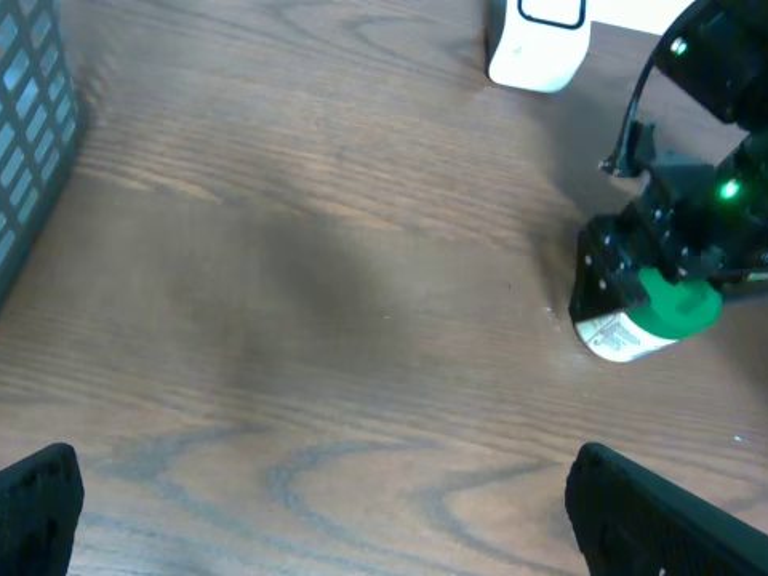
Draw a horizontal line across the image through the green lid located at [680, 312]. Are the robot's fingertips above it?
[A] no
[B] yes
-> [A] no
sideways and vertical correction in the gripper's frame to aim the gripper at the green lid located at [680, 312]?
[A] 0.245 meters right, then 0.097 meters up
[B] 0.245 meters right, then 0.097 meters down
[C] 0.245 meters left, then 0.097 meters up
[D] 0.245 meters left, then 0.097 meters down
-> [B] 0.245 meters right, then 0.097 meters down
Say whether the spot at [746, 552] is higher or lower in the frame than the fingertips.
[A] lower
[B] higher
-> [A] lower
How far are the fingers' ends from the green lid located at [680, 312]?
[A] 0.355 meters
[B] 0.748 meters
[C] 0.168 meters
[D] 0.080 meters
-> [A] 0.355 meters
